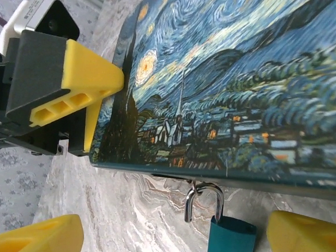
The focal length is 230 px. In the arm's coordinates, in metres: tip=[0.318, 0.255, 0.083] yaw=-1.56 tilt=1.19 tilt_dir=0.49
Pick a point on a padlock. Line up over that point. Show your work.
Padlock: pixel (232, 241)
Spot straight below the gripper: (237, 231)
Offset right in the picture ≈ -0.003 m
Offset up in the picture ≈ -0.005 m
Picture right, in the arm's axes = (cos(yaw), sin(yaw)) = (cos(-1.56), sin(-1.56)) = (0.011, -1.000)
Picture up, in the arm's axes = (-sin(yaw), cos(yaw)) = (1.000, 0.011)
Move = offset right × picture right + offset up × picture up = -0.003 × (0.011, -1.000) + (-0.005) × (1.000, 0.011) = (-0.005, 0.003) m
Goal = tip + move = (0.318, 0.255) + (-0.005, 0.003) = (0.313, 0.258) m
Length of the move = √((-0.005)² + 0.003²) = 0.006 m
Lined up before the move (within 0.02 m)? 0.006 < 0.02, so yes
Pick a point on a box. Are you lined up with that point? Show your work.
Box: pixel (246, 86)
Spot straight below the gripper: (237, 231)
Offset right in the picture ≈ 0.050 m
Offset up in the picture ≈ 0.032 m
Picture right, in the arm's axes = (cos(yaw), sin(yaw)) = (cos(-1.56), sin(-1.56)) = (0.011, -1.000)
Picture up, in the arm's axes = (-sin(yaw), cos(yaw)) = (1.000, 0.011)
Move = offset right × picture right + offset up × picture up = 0.050 × (0.011, -1.000) + 0.032 × (1.000, 0.011) = (0.033, -0.050) m
Goal = tip + move = (0.318, 0.255) + (0.033, -0.050) = (0.351, 0.205) m
Length of the move = √(0.033² + (-0.050)²) = 0.060 m
Lined up (within 0.02 m)? 0.060 ≥ 0.02, so no
